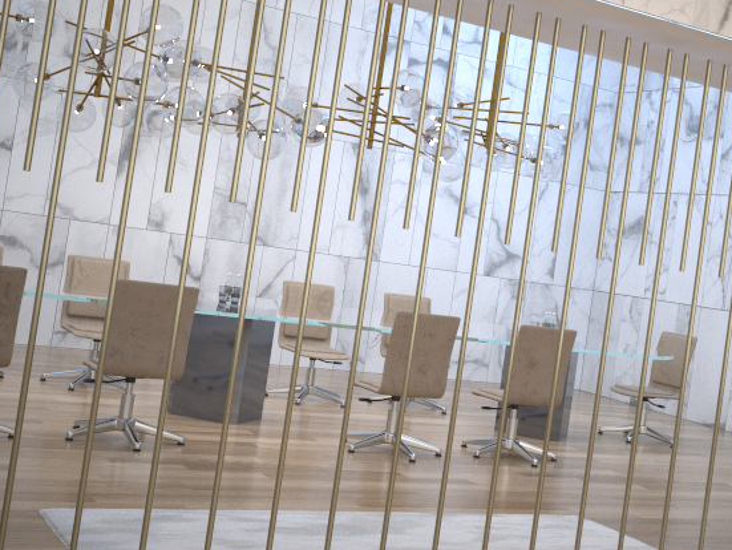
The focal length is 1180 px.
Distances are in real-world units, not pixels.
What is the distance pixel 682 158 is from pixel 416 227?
3.17m

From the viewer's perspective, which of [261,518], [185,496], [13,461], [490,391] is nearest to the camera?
[13,461]

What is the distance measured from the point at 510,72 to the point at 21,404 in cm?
1048

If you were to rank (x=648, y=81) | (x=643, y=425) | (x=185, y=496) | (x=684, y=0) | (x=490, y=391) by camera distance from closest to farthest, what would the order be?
(x=684, y=0), (x=185, y=496), (x=490, y=391), (x=643, y=425), (x=648, y=81)

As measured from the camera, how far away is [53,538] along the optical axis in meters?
5.07

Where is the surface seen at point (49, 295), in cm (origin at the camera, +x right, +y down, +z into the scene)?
(-188, 12, 727)

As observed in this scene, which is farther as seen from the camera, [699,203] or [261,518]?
[699,203]

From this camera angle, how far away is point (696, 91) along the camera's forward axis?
13.2 metres

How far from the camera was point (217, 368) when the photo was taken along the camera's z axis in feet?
28.1

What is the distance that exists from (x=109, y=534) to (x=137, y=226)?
23.5 feet

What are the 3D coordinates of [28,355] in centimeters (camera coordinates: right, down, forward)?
(-113, 27, 410)

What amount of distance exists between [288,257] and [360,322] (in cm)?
822

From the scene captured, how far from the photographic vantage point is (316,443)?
8.22m

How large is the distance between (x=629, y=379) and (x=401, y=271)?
9.82 feet

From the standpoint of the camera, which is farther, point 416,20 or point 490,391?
point 416,20

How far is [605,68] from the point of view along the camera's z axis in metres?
14.4

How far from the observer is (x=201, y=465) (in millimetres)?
6957

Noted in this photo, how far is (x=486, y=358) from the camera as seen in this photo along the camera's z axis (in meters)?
14.0

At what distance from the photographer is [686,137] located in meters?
13.3

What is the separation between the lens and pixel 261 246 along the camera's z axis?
12.6m

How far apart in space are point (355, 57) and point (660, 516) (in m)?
7.21

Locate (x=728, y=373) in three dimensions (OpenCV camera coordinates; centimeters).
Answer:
(384, 105, 1224)

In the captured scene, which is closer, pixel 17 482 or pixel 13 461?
pixel 13 461
